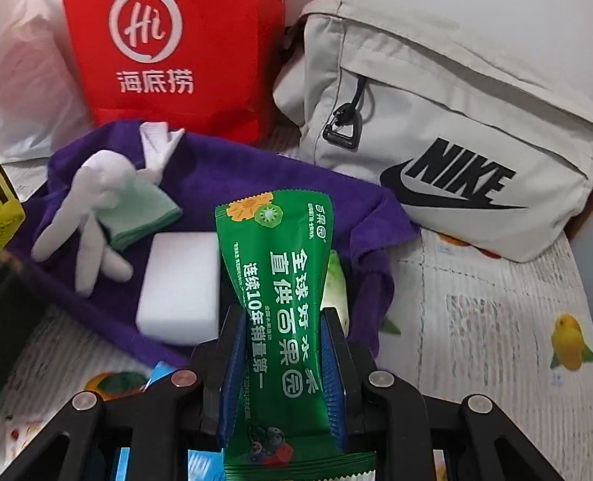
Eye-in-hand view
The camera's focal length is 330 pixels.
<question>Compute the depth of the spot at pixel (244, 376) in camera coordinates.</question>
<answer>Estimated at 4.1 in.</answer>
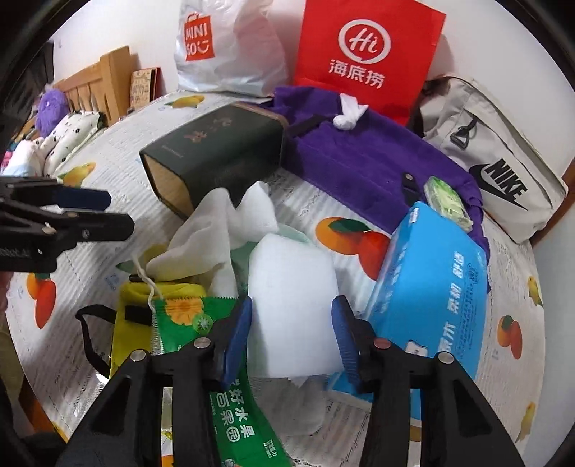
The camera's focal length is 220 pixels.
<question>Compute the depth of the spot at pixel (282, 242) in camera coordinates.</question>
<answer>Estimated at 5.4 in.</answer>
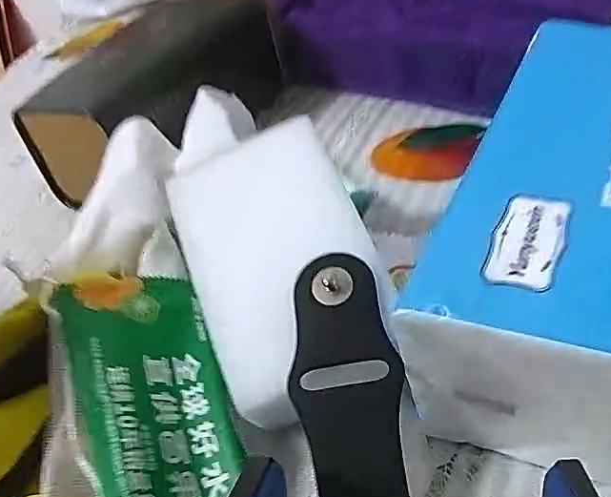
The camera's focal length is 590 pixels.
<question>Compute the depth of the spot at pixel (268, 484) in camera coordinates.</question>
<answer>Estimated at 4.1 in.</answer>
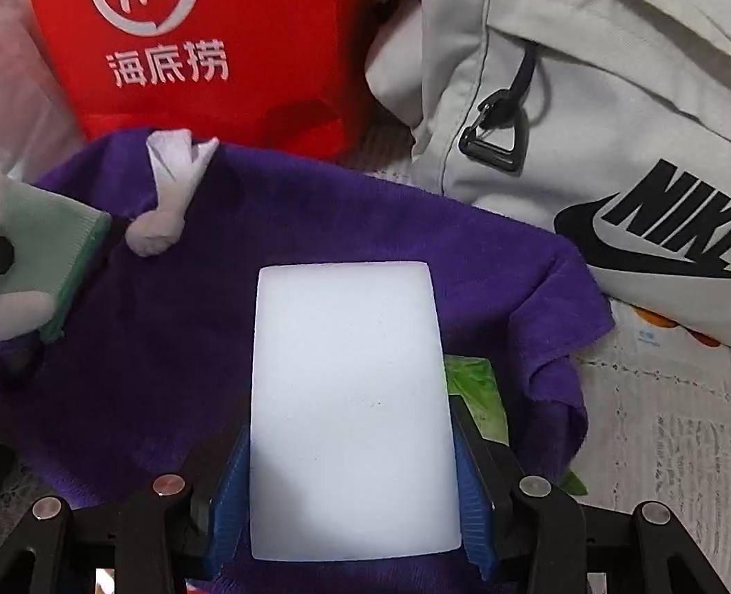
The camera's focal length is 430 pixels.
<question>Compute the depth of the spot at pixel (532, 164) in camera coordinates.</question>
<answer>Estimated at 7.2 in.</answer>
